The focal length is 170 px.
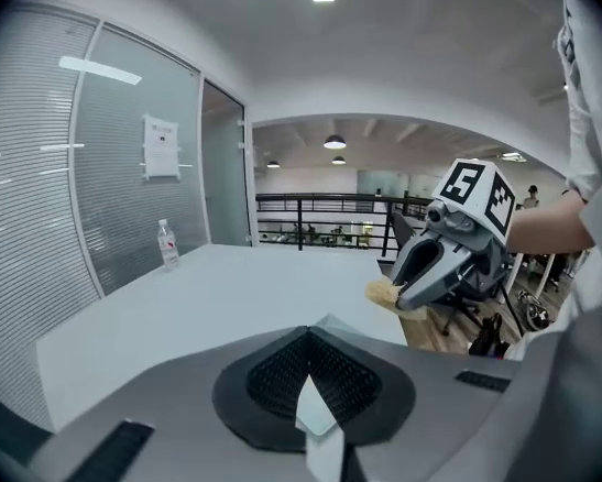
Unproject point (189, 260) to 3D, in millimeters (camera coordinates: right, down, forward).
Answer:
(-544, 92, 730)

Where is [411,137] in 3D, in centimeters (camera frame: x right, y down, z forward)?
(252.5, -244.9, 304.8)

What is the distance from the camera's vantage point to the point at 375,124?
10.015 feet

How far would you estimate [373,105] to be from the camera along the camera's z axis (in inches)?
58.47

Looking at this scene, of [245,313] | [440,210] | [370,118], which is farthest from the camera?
[370,118]

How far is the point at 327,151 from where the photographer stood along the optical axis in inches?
145.45

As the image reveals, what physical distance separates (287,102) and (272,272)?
217.0 centimetres

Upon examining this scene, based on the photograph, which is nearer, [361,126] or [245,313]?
[245,313]

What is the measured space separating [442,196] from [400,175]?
445.7 centimetres

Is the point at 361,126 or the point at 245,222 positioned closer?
the point at 245,222

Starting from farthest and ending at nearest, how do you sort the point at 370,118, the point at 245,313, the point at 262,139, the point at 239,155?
1. the point at 262,139
2. the point at 239,155
3. the point at 370,118
4. the point at 245,313

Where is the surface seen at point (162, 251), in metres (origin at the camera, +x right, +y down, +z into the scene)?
(-0.563, 0.039, 0.566)

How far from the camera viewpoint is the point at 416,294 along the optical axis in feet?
0.50

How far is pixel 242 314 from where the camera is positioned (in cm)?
40.7

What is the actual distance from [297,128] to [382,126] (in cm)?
192.0

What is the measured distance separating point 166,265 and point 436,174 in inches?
197.24

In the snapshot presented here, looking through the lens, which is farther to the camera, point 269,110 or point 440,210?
point 269,110

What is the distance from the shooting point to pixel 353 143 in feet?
11.41

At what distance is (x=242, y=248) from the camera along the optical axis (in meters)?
0.90

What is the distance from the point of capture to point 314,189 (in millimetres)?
4148

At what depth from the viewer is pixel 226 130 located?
1.78 metres

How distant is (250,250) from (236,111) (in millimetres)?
2018

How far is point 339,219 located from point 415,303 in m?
3.64
